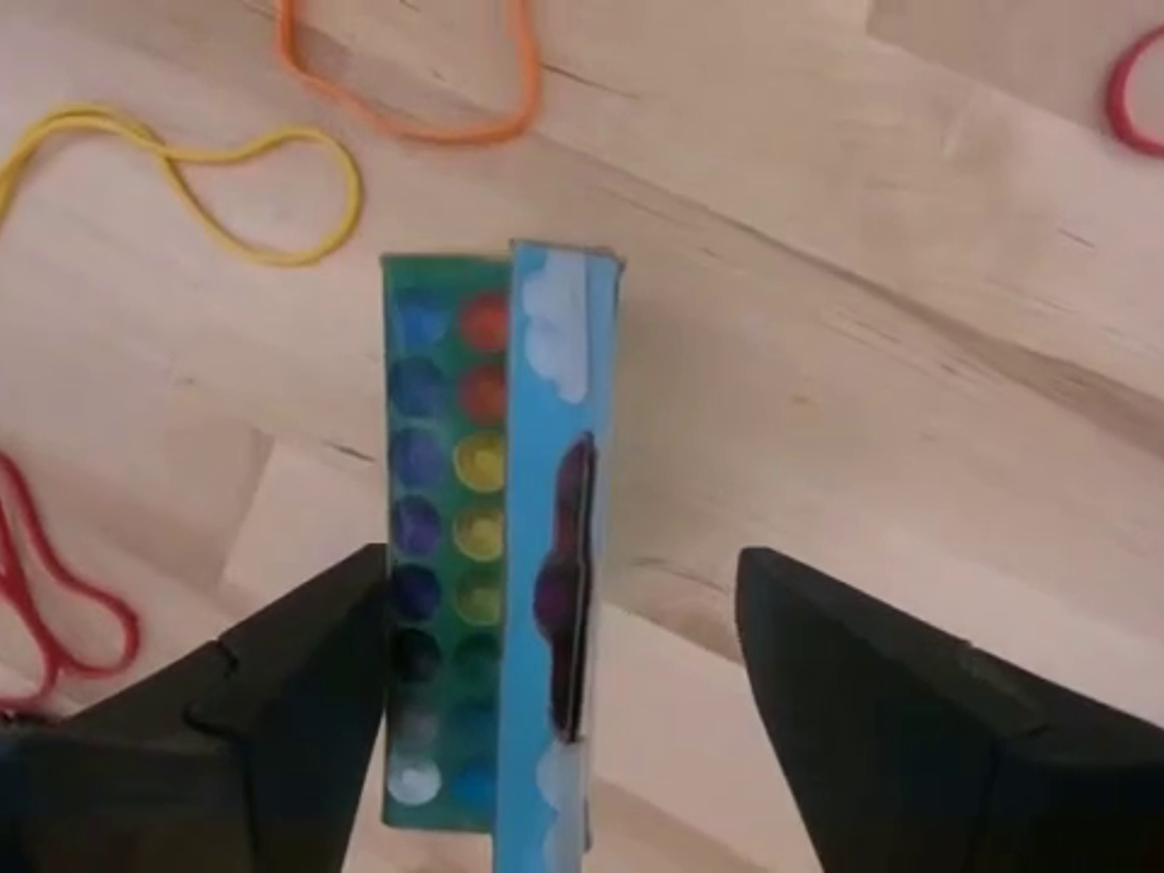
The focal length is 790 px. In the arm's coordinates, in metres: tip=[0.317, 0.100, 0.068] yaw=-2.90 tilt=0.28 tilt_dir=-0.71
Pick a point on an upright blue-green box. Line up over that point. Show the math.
Upright blue-green box: pixel (478, 486)
Spot straight below the gripper: (583, 573)
Offset right in the picture ≈ -0.011 m
Offset up in the picture ≈ 0.015 m
Picture right, in the arm's axes = (cos(yaw), sin(yaw)) = (cos(-2.90), sin(-2.90)) = (-0.971, -0.239)
Picture up, in the arm's axes = (-sin(yaw), cos(yaw)) = (0.239, -0.971)
Move = offset right × picture right + offset up × picture up = -0.011 × (-0.971, -0.239) + 0.015 × (0.239, -0.971) = (0.014, -0.012) m
New position = tip + move = (0.317, 0.100) + (0.014, -0.012) = (0.331, 0.088) m
Distance to move = √(0.014² + (-0.012)²) = 0.018 m
Lined up before moving (within 0.02 m)? 0.018 < 0.02, so yes
